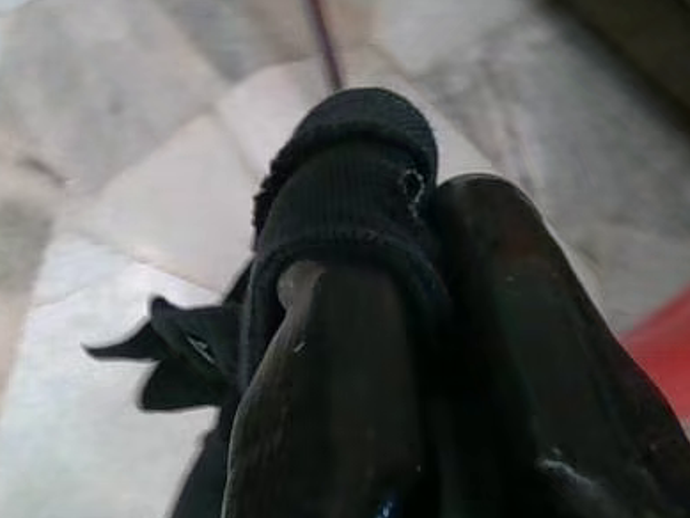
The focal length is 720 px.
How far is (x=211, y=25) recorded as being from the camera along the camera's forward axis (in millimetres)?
957

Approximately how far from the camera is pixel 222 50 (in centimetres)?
94.1

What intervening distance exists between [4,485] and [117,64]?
532 millimetres

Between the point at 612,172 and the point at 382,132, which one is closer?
the point at 382,132

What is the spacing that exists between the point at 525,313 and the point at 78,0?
1046mm

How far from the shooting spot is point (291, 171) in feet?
0.322

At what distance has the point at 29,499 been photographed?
714mm

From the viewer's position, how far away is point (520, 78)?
94.5 centimetres

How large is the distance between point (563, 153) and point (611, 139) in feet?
0.219

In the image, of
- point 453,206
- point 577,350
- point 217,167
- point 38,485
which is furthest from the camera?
point 217,167

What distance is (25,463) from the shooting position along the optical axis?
72.8 cm

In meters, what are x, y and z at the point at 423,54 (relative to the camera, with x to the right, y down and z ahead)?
(0.104, -0.274, 0.953)

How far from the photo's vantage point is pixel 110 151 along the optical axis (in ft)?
2.872

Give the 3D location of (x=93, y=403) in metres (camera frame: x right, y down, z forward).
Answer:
(-0.267, 0.153, 0.756)

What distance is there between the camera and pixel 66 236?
0.829 meters

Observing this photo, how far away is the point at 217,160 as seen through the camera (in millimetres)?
877

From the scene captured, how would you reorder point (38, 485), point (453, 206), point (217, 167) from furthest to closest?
point (217, 167), point (38, 485), point (453, 206)

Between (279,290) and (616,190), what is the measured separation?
88.9cm

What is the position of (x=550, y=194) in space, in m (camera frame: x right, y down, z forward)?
(0.249, -0.080, 0.888)

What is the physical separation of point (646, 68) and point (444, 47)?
252 mm

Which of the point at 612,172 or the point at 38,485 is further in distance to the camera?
the point at 612,172

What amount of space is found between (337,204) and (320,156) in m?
0.015

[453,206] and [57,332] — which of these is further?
[57,332]
